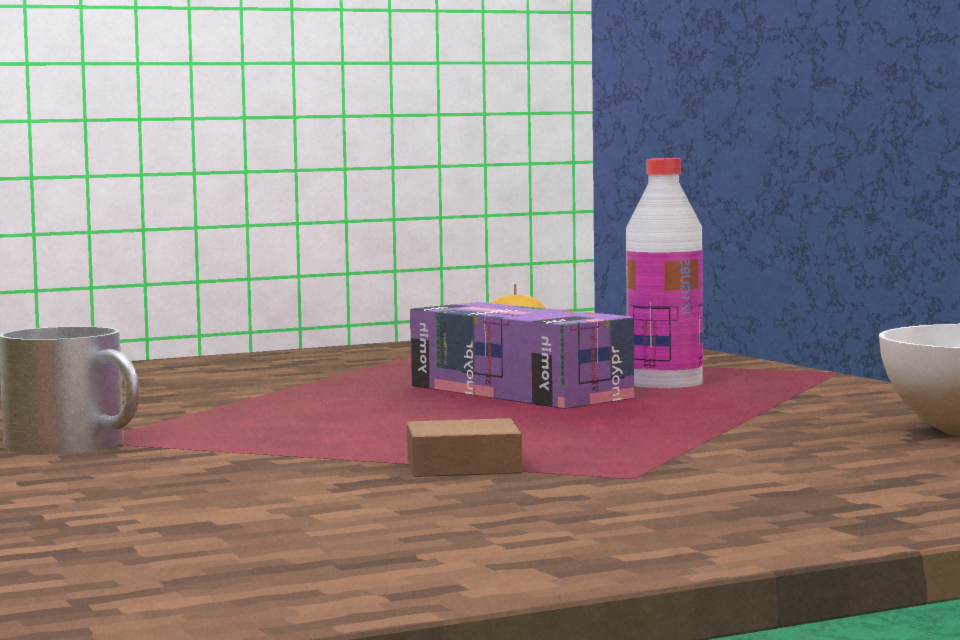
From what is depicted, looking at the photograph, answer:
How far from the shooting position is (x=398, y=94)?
203.2 centimetres

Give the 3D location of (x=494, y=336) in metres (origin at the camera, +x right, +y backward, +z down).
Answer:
(0.012, -1.619, 0.014)

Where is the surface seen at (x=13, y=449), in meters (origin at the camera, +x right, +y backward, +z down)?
(-0.336, -1.400, 0.093)

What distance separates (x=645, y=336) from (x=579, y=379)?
127 mm

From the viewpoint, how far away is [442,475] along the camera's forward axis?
4.193 ft

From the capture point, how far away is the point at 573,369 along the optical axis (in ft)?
5.133

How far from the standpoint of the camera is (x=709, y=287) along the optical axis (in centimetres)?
605.0

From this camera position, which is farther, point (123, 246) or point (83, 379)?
point (123, 246)

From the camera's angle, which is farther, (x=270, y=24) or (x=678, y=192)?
(x=270, y=24)

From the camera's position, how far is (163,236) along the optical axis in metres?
1.930

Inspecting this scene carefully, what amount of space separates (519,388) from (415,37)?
568 millimetres

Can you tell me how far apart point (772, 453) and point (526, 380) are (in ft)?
0.987

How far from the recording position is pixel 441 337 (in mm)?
1672

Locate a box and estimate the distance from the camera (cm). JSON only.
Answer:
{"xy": [464, 447], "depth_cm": 127.7}

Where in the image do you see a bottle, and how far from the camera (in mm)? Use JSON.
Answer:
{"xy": [665, 282], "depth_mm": 1664}

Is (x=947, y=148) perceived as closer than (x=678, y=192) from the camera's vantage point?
No

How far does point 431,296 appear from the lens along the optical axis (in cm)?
206.9

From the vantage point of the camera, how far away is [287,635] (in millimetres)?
891

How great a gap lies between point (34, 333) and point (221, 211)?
52.0 centimetres
